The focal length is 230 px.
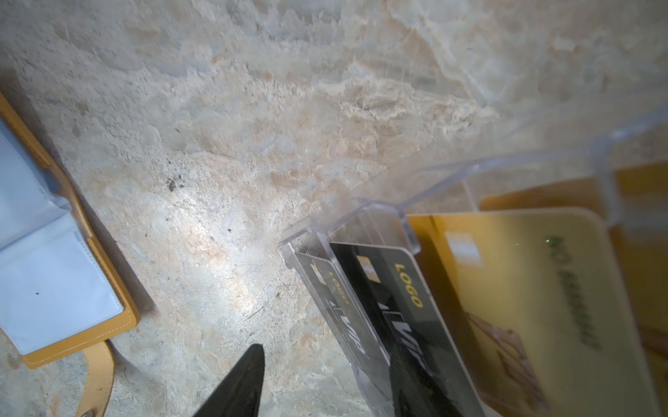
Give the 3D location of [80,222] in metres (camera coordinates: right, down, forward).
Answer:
(-0.154, 0.001, 0.148)

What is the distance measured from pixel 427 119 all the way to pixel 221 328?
0.587 feet

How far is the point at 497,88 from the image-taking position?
12.5 cm

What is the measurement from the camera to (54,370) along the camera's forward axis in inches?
6.90

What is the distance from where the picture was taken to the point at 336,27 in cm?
12.3

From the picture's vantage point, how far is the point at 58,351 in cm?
16.7

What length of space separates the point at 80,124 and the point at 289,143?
125 millimetres

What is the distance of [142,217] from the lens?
0.487 feet

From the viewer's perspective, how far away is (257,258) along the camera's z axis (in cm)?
15.0

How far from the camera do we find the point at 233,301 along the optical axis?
157mm

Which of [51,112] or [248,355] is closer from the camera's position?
[248,355]

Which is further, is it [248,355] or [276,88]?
[276,88]

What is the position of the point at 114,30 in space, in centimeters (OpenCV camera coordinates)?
(-11.4, -9.8, 12.8)

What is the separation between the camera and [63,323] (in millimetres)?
163

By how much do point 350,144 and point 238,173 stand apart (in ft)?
0.222

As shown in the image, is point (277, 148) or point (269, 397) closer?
point (277, 148)

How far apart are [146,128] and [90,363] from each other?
0.541 feet

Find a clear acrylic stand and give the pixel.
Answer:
(362, 217)
